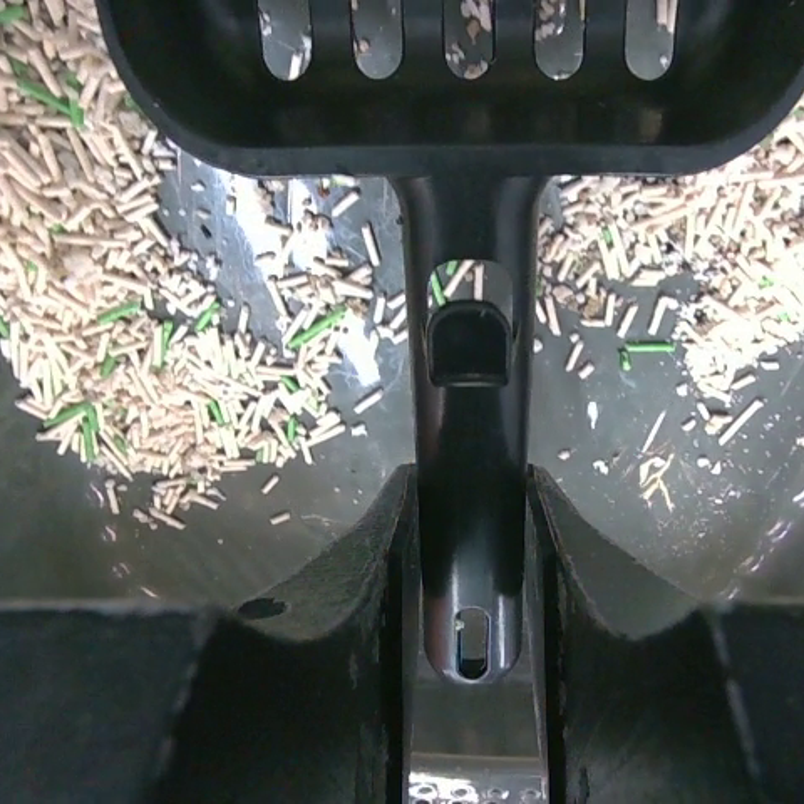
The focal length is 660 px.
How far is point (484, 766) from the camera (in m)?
0.184
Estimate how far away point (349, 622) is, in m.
0.069
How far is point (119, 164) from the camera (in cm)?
13.5
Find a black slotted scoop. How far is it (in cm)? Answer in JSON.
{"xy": [469, 151], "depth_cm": 9.6}
